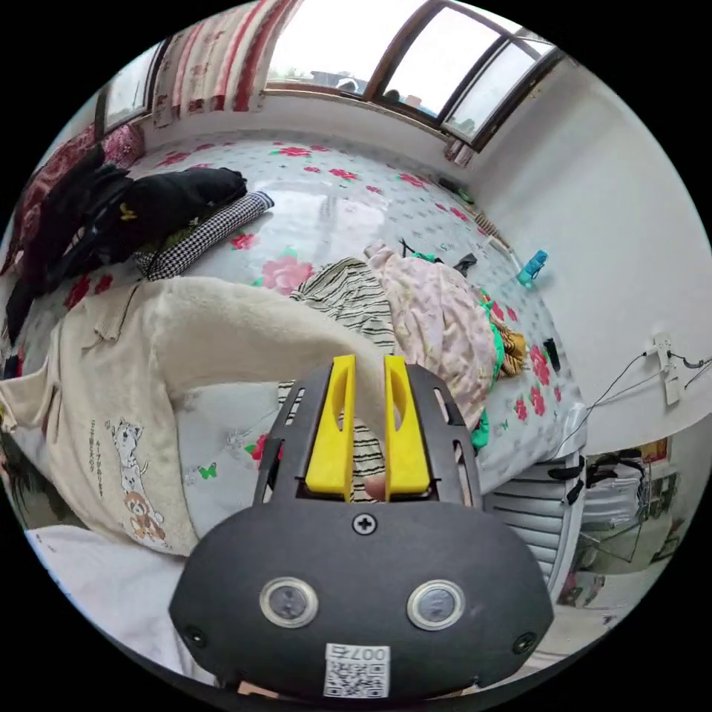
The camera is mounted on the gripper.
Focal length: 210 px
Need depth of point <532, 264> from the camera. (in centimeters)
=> ~108cm
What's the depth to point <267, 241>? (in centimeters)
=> ~66cm
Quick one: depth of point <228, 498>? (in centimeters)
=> ~38cm
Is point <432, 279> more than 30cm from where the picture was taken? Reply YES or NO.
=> YES
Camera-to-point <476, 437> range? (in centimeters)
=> ~59cm
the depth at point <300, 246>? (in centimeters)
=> ~70cm
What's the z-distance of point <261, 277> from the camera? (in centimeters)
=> ~61cm
